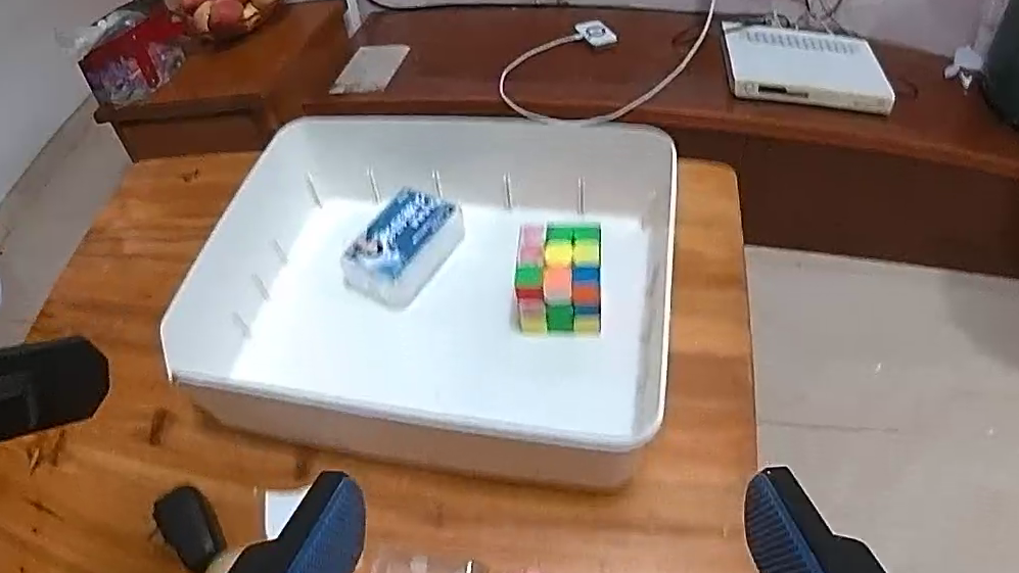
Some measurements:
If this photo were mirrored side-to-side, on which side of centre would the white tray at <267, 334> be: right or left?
Right.
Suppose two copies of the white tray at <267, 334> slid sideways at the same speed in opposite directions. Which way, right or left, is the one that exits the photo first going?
Left.
